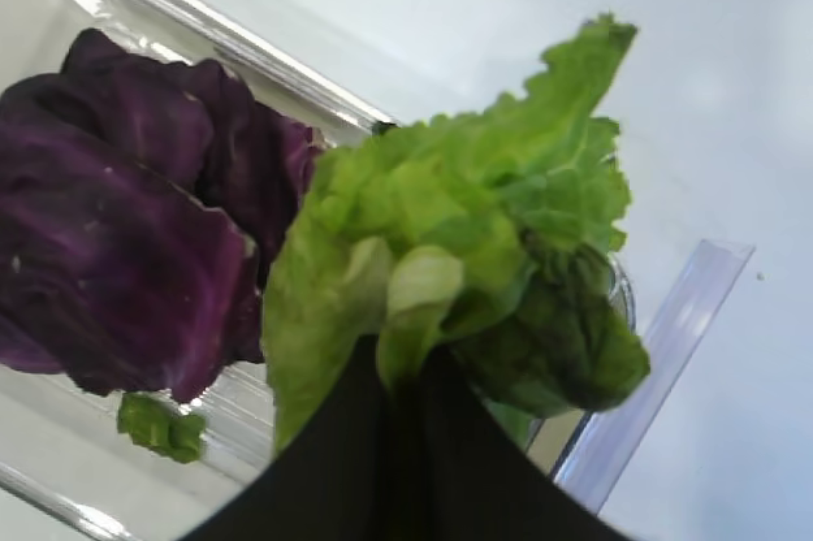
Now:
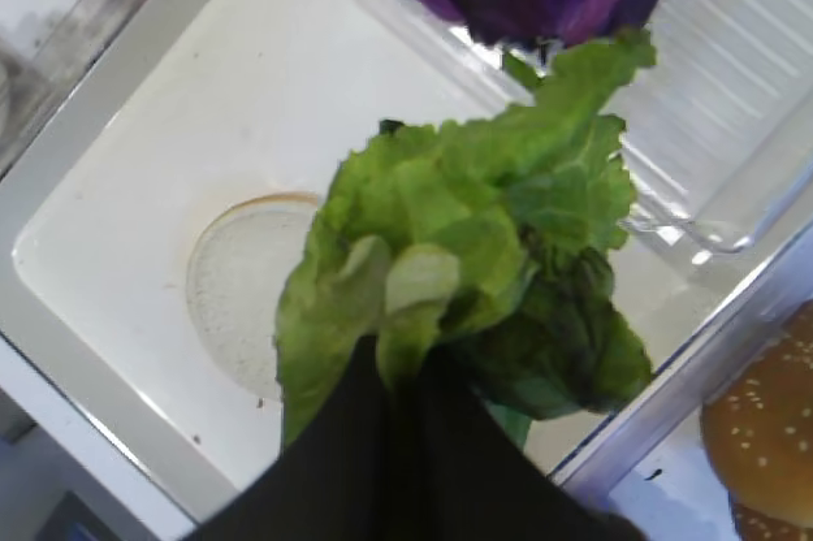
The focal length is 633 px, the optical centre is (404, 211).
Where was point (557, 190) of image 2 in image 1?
moved
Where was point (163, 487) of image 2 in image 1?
out of view
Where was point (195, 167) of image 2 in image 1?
out of view
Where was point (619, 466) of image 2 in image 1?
out of view
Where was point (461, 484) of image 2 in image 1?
on the gripper
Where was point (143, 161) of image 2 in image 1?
out of view
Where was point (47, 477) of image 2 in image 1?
out of view
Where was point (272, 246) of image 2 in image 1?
out of view
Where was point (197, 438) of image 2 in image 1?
out of view
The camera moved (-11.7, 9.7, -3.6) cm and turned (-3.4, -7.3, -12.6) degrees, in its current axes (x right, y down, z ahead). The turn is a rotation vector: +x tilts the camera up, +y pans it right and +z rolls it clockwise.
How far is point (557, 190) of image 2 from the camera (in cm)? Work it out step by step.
Same point in image 1: it moved, so can't triangulate
Estimated depth ≈ 11.2 cm
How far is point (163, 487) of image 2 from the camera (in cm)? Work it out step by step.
Same point in image 1: out of view, so can't triangulate
Estimated depth ≈ 28.9 cm
